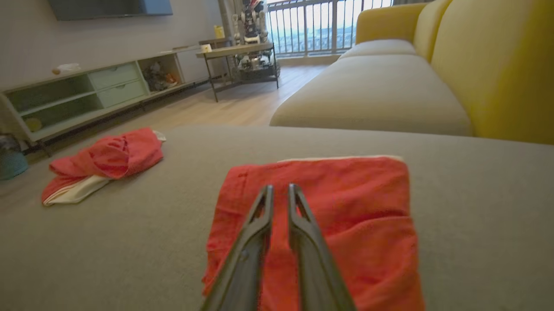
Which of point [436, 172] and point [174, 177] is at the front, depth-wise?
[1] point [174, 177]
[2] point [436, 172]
[2] point [436, 172]
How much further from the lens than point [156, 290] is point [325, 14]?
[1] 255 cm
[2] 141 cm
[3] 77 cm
[1] 255 cm
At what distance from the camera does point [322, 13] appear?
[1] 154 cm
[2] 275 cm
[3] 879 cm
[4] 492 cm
[2] 275 cm
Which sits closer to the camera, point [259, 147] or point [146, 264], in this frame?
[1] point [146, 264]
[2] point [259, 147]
[1] point [146, 264]
